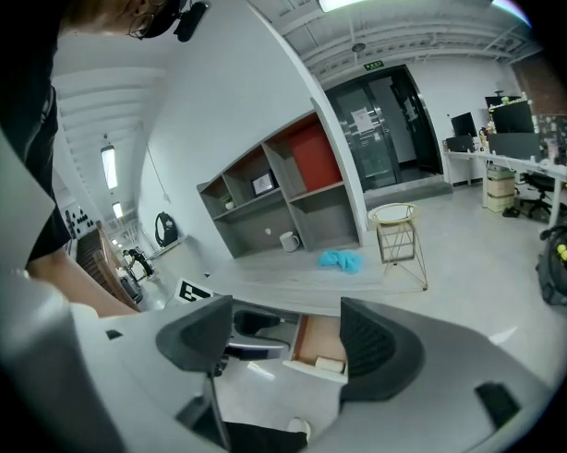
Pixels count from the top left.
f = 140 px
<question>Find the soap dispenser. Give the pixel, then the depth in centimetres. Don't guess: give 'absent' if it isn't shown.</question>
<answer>absent</answer>
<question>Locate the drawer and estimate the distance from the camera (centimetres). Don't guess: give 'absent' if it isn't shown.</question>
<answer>x=319, y=339, 39.7 cm</answer>
